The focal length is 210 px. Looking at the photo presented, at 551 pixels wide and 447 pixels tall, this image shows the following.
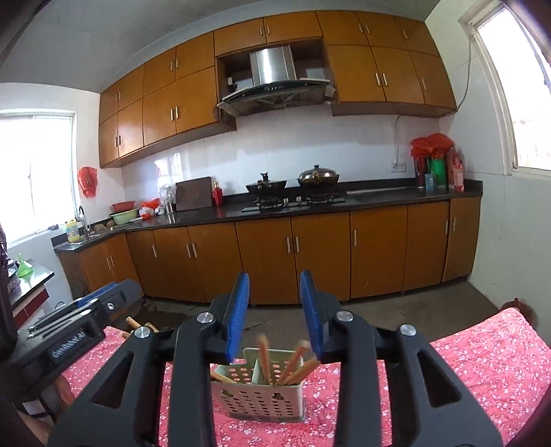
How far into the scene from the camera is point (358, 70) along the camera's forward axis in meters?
1.231

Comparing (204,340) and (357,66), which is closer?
(204,340)

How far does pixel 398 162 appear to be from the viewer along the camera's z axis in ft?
5.531

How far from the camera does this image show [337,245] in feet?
4.485

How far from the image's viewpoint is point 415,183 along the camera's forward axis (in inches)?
65.97

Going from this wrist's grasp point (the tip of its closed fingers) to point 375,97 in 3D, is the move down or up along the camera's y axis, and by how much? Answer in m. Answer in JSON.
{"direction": "up", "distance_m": 0.989}

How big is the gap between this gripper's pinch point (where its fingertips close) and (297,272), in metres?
1.376

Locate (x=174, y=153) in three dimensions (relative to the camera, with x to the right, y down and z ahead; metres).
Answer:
(-1.082, -0.752, 2.030)

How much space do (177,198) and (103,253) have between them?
96.8 centimetres

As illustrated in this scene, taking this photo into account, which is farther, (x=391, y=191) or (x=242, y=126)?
(x=242, y=126)

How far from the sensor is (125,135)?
1659 millimetres

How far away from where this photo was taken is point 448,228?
1.188 meters

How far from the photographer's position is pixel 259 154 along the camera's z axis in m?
1.890

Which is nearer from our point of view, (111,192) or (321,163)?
(321,163)

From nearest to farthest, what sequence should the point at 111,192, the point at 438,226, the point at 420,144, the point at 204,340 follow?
the point at 204,340
the point at 438,226
the point at 420,144
the point at 111,192

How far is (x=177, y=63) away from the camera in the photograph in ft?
4.592

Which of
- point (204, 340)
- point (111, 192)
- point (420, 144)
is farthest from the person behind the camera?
point (111, 192)

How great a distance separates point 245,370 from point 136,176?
266.1 centimetres

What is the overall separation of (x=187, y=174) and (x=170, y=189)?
25.0cm

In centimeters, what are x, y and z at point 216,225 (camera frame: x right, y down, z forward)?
(-41.4, 1.4, 146.7)

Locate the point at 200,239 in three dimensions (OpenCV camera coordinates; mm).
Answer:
(-557, 117, 1517)

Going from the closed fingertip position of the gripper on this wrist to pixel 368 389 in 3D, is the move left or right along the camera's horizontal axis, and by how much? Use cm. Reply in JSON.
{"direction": "right", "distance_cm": 2.6}

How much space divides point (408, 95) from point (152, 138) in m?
2.253

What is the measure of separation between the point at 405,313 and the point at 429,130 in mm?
1709

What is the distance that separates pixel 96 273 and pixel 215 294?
106.5 centimetres

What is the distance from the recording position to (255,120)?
71.68 inches

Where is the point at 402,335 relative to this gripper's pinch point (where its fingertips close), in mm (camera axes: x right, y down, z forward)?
(48, 7, -67)
